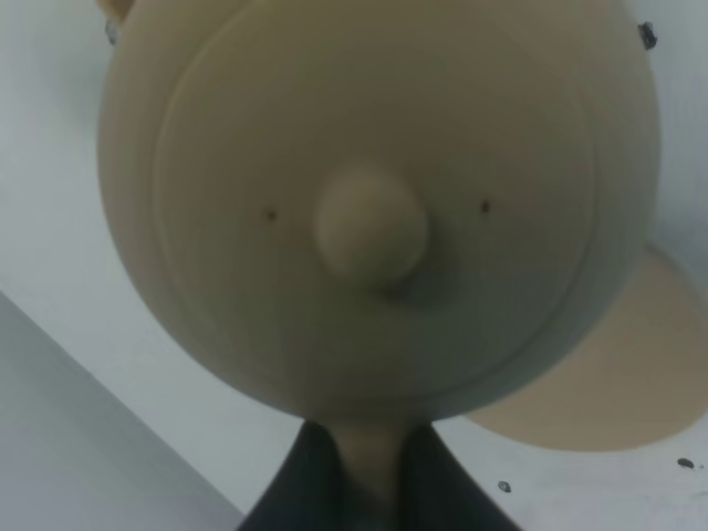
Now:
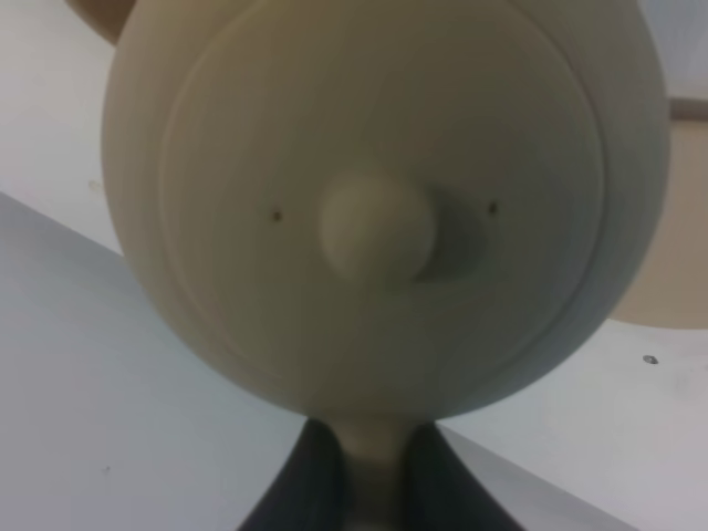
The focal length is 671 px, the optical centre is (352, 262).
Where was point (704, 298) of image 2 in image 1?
[575, 403]
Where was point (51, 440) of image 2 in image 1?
out of view
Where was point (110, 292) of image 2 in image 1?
out of view
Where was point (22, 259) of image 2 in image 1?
out of view
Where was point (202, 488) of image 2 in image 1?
out of view
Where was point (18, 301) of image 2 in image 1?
out of view
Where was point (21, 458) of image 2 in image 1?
out of view
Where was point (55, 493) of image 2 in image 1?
out of view
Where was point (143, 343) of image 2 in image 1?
out of view
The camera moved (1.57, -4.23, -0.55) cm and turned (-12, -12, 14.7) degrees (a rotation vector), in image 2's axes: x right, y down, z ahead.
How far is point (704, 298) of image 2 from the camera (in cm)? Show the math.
In image 1: (575, 403)
Lens distortion: small
Without the rotation = (575, 403) rotated by (12, 12, -14.7) degrees = (754, 183)
Shift in y = 183 − 298 = -115 px
Pixels from centre = 183 − 262 = -79 px
Depth = (focal length × move down − pixels from centre × move ahead) / shift = (671 × (-4.23) − (-79) × (-0.55)) / (-115) = (-2838.33 − 43.45) / (-115) = -2881.78 / (-115) = 25.1 cm
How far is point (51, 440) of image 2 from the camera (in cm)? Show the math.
In image 1: out of view, so can't triangulate
Depth ≈ 39.3 cm
